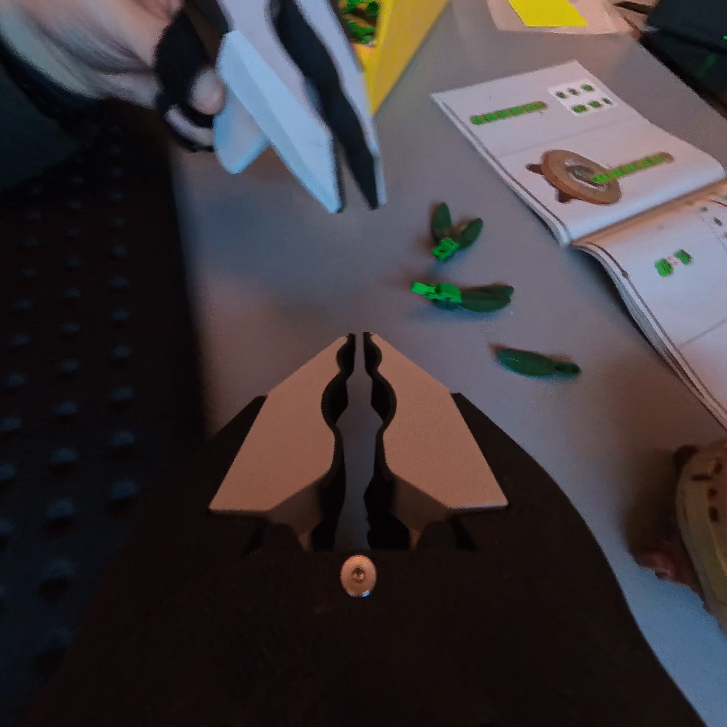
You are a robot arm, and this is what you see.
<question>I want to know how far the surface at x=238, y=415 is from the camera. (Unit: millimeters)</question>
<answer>Roughly 88mm.</answer>
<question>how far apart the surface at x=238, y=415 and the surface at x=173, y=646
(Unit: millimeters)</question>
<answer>I'd say 52mm.</answer>
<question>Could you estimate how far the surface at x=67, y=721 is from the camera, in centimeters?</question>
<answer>Depth: 3.7cm.</answer>
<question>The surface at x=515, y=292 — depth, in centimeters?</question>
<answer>The camera is 20.4cm from the surface at x=515, y=292.</answer>
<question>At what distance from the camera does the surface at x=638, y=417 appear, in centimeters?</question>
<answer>The surface at x=638, y=417 sits about 17.4cm away.</answer>
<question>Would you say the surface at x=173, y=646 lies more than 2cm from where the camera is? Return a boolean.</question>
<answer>true</answer>
